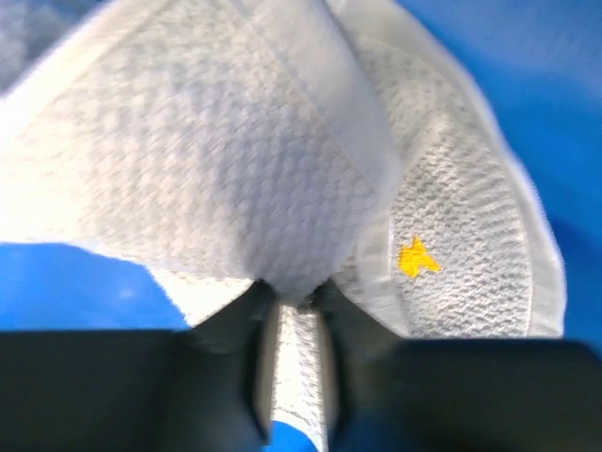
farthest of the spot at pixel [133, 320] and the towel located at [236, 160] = The spot at pixel [133, 320]
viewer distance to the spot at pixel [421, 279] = 16.0 cm
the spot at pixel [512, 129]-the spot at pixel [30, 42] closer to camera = The spot at pixel [30, 42]
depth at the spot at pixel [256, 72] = 11.6 cm
